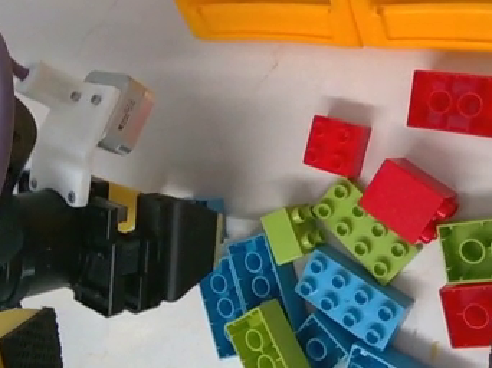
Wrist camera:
The gap from the gripper tips to the small lime green lego at (275, 364) is around twenty-five centimetres.
To grasp the red rectangular plastic brick at (474, 306), the jaws have to slide right.
From the hand's current position, the red lego at (453, 102) is to the right.
By my estimate, the red rectangular plastic brick at (474, 306) is twenty-nine centimetres from the camera.
